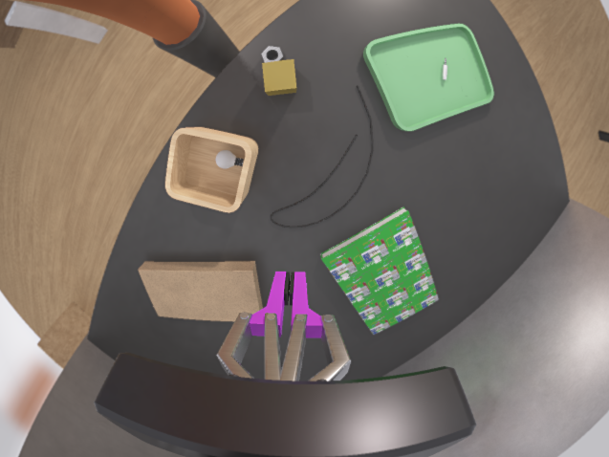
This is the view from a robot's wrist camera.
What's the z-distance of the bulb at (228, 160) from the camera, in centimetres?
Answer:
Approximately 30.0 centimetres.
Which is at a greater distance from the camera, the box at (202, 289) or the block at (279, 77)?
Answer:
The box.
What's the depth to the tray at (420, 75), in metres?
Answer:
Approximately 0.276 metres.
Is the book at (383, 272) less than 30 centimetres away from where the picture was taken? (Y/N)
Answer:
N.
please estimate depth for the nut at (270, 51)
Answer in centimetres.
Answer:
Approximately 25.6 centimetres.
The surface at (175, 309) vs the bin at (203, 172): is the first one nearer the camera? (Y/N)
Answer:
N.
